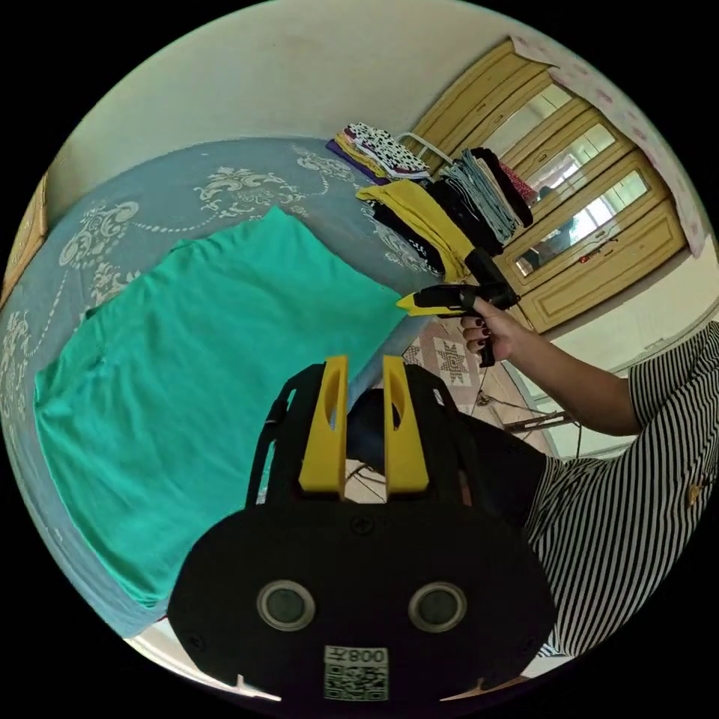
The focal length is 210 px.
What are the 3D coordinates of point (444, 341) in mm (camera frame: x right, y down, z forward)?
(571, -166, 1386)

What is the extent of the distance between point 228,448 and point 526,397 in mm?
2447

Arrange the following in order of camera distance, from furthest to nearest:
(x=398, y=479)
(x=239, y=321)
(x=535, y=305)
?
1. (x=535, y=305)
2. (x=239, y=321)
3. (x=398, y=479)

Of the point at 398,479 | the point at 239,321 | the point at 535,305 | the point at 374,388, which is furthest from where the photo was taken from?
the point at 535,305

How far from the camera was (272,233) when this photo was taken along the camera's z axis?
1.104 feet

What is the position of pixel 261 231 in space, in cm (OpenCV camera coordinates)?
(-19.3, -25.6, 32.6)

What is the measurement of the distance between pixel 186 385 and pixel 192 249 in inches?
9.17

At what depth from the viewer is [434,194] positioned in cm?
66.9

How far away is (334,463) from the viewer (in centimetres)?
6.8

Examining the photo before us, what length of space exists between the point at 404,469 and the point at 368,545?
0.029 metres

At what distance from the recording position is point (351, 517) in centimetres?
4.9

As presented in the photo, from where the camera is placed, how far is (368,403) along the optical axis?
1.031ft

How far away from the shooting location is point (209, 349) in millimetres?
233

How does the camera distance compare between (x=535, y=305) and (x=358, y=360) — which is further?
(x=535, y=305)

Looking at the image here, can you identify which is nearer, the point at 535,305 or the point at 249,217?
the point at 249,217

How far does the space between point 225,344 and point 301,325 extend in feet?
0.373

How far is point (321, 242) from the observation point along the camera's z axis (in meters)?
0.408

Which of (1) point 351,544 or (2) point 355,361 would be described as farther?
(2) point 355,361

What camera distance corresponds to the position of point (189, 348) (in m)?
0.220

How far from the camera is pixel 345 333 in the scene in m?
0.330

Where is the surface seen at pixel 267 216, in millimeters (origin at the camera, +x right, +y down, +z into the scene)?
(-194, -304, 339)

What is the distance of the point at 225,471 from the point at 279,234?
403 mm

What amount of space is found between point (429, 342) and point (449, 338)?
9.28 inches
